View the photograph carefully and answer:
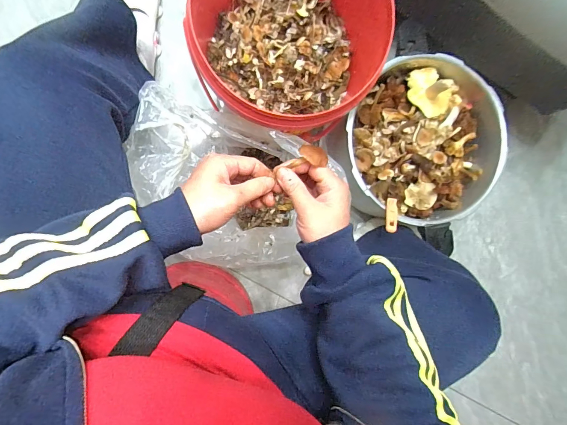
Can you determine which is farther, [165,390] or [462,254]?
[462,254]

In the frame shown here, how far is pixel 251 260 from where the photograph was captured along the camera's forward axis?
0.605 meters

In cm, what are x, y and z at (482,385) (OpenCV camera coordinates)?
(55.2, 48.0, 90.5)

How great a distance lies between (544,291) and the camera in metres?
0.896

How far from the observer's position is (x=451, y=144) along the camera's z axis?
2.319 feet

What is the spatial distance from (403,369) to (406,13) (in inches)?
24.19

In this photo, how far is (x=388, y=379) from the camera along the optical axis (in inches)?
13.05

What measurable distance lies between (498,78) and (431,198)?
299 millimetres

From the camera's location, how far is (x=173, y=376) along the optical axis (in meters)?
0.227

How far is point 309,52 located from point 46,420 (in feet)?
2.222

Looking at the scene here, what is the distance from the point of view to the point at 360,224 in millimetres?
835

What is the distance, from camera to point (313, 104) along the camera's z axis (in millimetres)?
680

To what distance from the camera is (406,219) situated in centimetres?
66.1

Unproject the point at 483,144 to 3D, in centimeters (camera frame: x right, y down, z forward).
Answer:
(43.1, -14.6, 70.0)

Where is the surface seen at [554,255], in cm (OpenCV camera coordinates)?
(73.7, 11.8, 88.6)

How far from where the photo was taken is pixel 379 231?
0.662 meters

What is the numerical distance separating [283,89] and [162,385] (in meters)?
0.585

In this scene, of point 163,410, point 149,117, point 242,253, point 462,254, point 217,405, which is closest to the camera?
point 163,410

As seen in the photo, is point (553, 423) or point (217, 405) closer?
point (217, 405)

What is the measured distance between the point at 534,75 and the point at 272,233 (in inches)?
23.72

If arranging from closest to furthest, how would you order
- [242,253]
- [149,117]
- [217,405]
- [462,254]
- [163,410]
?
[163,410], [217,405], [149,117], [242,253], [462,254]

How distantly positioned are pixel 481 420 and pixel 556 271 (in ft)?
1.529

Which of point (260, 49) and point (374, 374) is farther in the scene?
point (260, 49)
